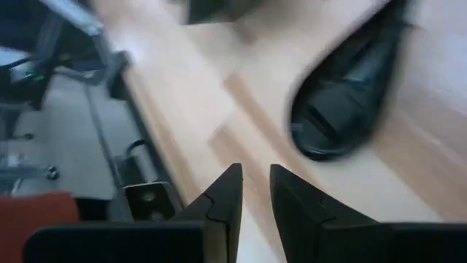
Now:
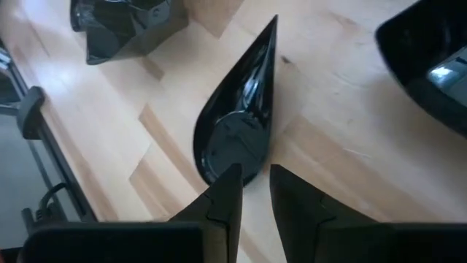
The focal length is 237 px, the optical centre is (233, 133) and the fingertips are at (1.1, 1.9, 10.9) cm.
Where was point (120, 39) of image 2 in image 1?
[211, 3]
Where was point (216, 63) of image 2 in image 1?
[316, 28]
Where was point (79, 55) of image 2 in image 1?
[166, 21]
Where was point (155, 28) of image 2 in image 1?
out of view
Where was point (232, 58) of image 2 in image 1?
[337, 22]
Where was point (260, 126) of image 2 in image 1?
[367, 101]
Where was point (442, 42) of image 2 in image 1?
out of view
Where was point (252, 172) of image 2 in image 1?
[352, 144]
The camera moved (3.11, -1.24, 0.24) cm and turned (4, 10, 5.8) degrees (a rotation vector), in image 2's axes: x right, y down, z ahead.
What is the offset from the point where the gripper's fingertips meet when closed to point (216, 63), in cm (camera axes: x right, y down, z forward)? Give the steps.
Match in image 1: (316, 28)
Lens distortion: small
Without the rotation = (316, 28) rotated by (-4, -10, -5.8) degrees = (261, 46)
Parallax in x = 261 - 216 = 45 px
Pixels from centre = 261 - 233 = 28 px
Depth = (focal length · move right - pixels from centre · move ahead) / parallax = (237 · 3.11 - 28 · 0.24) / 45 = (737.07 - 6.72) / 45 = 730.35 / 45 = 16.2 cm
Right of the camera = (x - centre x) · depth / focal length = (216 - 233) · 16.2 / 237 = -1.2 cm
Down from the camera = (y - centre y) · depth / focal length = (63 - 133) · 16.2 / 237 = -4.8 cm
Offset = (right, down, depth) - fingertips = (-1.2, -4.8, 16.2) - (1.1, 1.9, 10.9) = (-2.3, -6.7, 5.3) cm
Would the fingertips close on that exact spot? no
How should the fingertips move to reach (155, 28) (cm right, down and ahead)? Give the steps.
Match in image 1: out of view, so can't triangulate
Estimated depth ≈ 15.2 cm
Right of the camera = (x - centre x) · depth / focal length = (155 - 233) · 15.2 / 237 = -5.0 cm
Down from the camera = (y - centre y) · depth / focal length = (28 - 133) · 15.2 / 237 = -6.7 cm
Offset = (right, down, depth) - fingertips = (-5.0, -6.7, 15.2) - (1.1, 1.9, 10.9) = (-6.1, -8.6, 4.3) cm
Would the fingertips close on that exact spot? no
